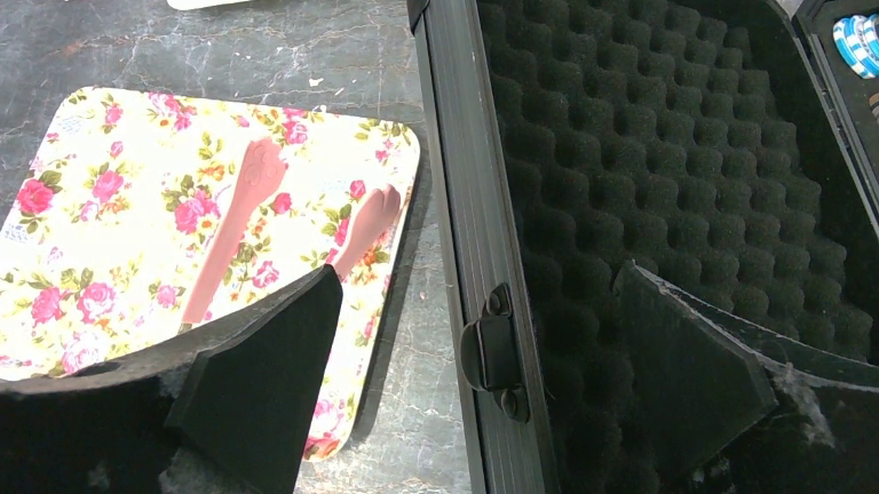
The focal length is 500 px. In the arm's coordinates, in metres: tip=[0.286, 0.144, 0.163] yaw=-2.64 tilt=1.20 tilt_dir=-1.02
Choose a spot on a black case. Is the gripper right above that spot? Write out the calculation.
Black case: pixel (820, 90)
Spot straight below the gripper: (477, 276)
Offset right in the picture ≈ 0.163 m
Offset up in the picture ≈ 0.112 m
Picture right, in the arm's axes = (cos(yaw), sin(yaw)) = (cos(-2.64), sin(-2.64)) = (-0.877, -0.481)
Picture up, in the arm's axes = (-sin(yaw), cos(yaw)) = (0.481, -0.877)
Move = offset right · picture right + offset up · picture up = 0.163 · (-0.877, -0.481) + 0.112 · (0.481, -0.877) = (-0.089, -0.177) m
New position = tip + move = (0.286, 0.144) + (-0.089, -0.177) = (0.197, -0.033) m
Distance to move = √((-0.089)² + (-0.177)²) = 0.198 m
Lined up (within 0.02 m)? 0.198 ≥ 0.02, so no
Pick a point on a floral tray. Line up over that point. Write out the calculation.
Floral tray: pixel (126, 190)
Spot straight below the gripper: (477, 276)
Offset right in the picture ≈ -0.287 m
Offset up in the picture ≈ 0.104 m
Picture right, in the arm's axes = (cos(yaw), sin(yaw)) = (cos(-2.64), sin(-2.64)) = (-0.877, -0.481)
Picture up, in the arm's axes = (-sin(yaw), cos(yaw)) = (0.481, -0.877)
Move = offset right · picture right + offset up · picture up = -0.287 · (-0.877, -0.481) + 0.104 · (0.481, -0.877) = (0.302, 0.047) m
New position = tip + move = (0.286, 0.144) + (0.302, 0.047) = (0.588, 0.191) m
Distance to move = √(0.302² + 0.047²) = 0.306 m
Lined up before the move (within 0.02 m)? 0.306 ≥ 0.02, so no
